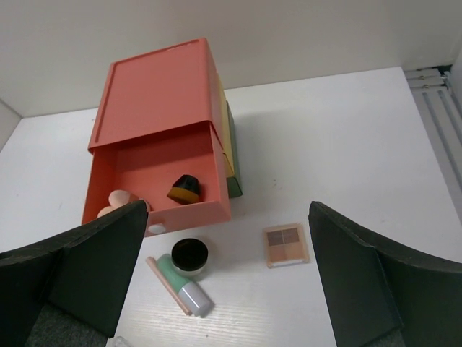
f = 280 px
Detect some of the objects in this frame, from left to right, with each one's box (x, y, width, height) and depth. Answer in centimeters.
red drawer box: [82, 122, 149, 109], 44.4 cm
green silver bottle: [157, 254, 56, 62], 45.1 cm
eyeshadow palette: [263, 223, 46, 45], 47.7 cm

